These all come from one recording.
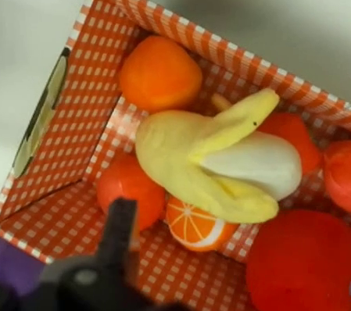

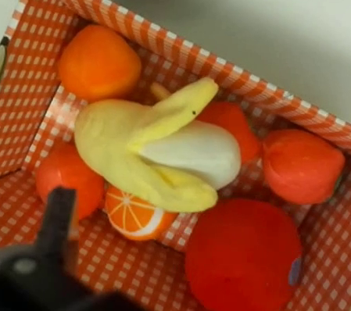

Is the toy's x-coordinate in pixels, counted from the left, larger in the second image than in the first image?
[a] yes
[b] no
b

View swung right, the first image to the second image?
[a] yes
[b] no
a

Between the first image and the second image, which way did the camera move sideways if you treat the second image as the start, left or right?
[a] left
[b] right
a

